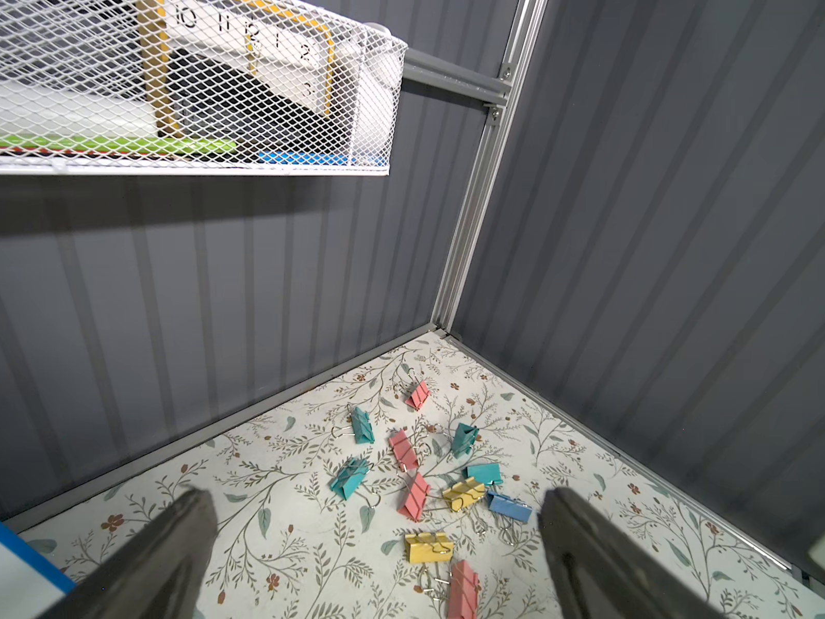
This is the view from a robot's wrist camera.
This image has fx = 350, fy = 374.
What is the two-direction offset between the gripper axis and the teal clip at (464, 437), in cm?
right: 12.8 centimeters, down: 28.1 centimeters
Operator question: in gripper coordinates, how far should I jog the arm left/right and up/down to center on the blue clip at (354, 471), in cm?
left: 2.3 centimeters, down: 28.5 centimeters
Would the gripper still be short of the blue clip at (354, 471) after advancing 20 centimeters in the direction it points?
yep
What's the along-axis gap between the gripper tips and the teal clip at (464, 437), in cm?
29.5 centimeters
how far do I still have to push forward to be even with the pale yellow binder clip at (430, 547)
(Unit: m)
0.169 meters
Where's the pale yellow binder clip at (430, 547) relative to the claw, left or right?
right
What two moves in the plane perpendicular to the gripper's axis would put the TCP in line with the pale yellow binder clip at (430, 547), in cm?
right: 6.4 centimeters, down: 30.5 centimeters
